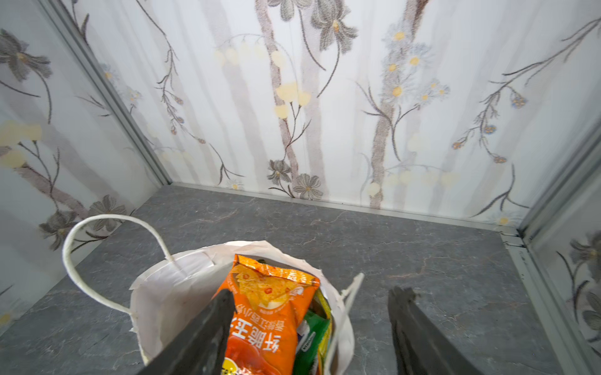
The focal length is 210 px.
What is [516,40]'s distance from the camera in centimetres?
36.7

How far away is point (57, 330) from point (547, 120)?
1124mm

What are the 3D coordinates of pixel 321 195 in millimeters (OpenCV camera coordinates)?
(45, 48, 699)

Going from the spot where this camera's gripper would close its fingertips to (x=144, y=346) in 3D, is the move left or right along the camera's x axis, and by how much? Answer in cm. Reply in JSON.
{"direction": "left", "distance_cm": 17.3}

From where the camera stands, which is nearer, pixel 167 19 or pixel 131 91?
pixel 167 19

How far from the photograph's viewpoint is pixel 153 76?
0.60 meters

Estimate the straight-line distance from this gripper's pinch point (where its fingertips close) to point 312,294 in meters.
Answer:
0.16

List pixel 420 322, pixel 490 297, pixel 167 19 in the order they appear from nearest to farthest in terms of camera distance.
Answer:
pixel 420 322
pixel 490 297
pixel 167 19

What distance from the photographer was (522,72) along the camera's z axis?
15.40 inches

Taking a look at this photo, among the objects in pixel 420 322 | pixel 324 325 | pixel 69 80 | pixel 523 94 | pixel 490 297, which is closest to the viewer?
pixel 420 322

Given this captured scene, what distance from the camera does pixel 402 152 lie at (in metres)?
0.54

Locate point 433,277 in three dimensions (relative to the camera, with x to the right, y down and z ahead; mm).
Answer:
(281, 205, 479)

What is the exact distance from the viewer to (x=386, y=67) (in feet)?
1.46

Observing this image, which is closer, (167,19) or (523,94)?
(523,94)

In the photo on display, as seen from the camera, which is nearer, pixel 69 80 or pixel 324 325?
pixel 324 325

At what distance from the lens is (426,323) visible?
0.07 metres

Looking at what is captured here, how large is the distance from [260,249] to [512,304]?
0.52m

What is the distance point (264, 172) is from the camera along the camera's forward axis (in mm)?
711

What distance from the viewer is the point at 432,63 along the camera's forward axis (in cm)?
42.1

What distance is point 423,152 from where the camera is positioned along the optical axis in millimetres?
530

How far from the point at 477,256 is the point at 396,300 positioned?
1.846 ft

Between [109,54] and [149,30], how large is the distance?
17.0 centimetres

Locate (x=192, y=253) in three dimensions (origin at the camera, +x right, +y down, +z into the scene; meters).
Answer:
(-0.152, 0.090, 0.278)

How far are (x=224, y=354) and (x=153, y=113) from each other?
80.2 centimetres

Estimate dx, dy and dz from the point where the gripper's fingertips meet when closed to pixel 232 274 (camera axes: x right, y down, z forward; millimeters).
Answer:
(-86, 51, 148)

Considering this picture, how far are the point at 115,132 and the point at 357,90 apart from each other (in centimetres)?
77.1

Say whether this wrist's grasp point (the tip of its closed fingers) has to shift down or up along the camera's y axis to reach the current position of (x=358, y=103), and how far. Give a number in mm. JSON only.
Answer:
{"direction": "up", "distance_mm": 220}
